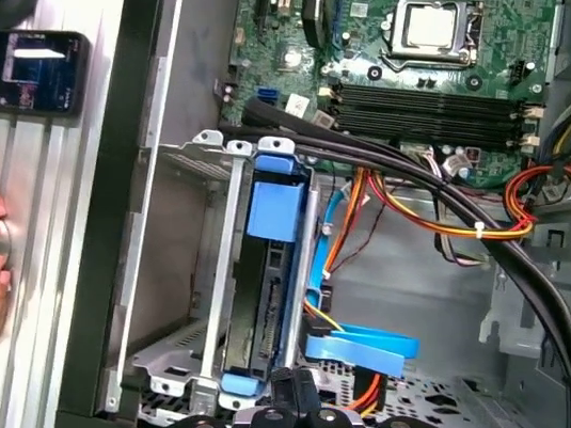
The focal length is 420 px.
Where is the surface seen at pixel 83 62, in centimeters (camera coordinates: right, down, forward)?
(-18.8, -14.1, 38.4)

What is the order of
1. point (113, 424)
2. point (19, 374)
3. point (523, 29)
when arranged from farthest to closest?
point (19, 374), point (523, 29), point (113, 424)

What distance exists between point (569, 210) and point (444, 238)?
0.238ft

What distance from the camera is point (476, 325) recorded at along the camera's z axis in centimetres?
33.4

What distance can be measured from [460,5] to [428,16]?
25mm

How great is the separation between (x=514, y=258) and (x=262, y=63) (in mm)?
239

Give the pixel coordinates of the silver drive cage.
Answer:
(211, 279)

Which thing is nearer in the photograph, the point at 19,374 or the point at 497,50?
the point at 497,50

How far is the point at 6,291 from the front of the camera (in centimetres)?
38.6

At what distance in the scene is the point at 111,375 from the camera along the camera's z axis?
19.4cm

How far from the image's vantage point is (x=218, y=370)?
20.4cm

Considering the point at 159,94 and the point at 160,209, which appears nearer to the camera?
the point at 159,94

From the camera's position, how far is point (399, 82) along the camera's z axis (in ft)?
1.105

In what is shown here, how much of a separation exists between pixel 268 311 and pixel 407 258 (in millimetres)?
177

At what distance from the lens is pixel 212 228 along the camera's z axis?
0.362 metres

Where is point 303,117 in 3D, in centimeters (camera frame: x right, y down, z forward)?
(1.2, -6.2, 27.6)

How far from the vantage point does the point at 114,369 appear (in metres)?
0.195

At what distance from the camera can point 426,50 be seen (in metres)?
0.331
